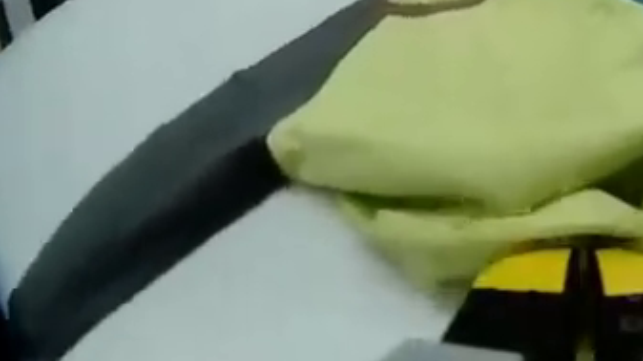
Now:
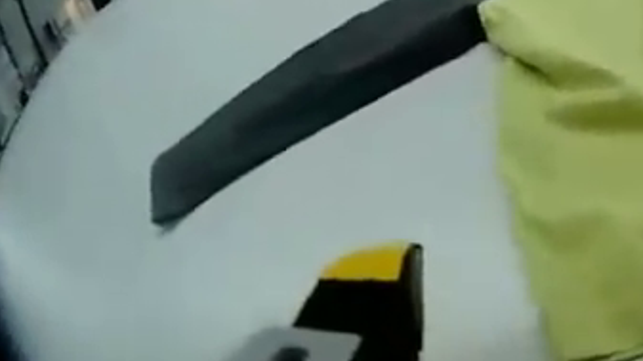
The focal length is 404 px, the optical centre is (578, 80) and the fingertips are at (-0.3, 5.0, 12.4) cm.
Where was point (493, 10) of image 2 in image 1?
[291, 136]
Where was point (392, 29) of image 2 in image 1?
[187, 157]
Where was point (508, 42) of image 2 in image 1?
[320, 174]
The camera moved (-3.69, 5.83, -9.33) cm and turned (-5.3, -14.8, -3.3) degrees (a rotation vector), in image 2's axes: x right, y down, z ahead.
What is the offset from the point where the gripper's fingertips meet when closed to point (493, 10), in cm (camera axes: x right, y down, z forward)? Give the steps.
In image 1: (291, 136)
Lens distortion: too large to triangulate
Estimated depth ≈ 28.9 cm
Right of the camera ≈ -6.3 cm
Down from the camera ≈ -5.1 cm
From the fingertips = (right, down, depth) - fingertips = (-6.3, -5.1, 28.9) - (-0.3, 5.0, 12.4) = (-6.0, -10.1, 16.5) cm
Between the fingers? no
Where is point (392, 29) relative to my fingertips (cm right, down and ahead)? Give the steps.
In image 1: (187, 157)
Lens distortion: too large to triangulate
Estimated depth ≈ 30.4 cm
Right of the camera ≈ -15.3 cm
Down from the camera ≈ -4.2 cm
From the fingertips = (right, down, depth) - fingertips = (-15.3, -4.2, 30.4) - (-0.3, 5.0, 12.4) = (-15.0, -9.2, 18.0) cm
Between the fingers? no
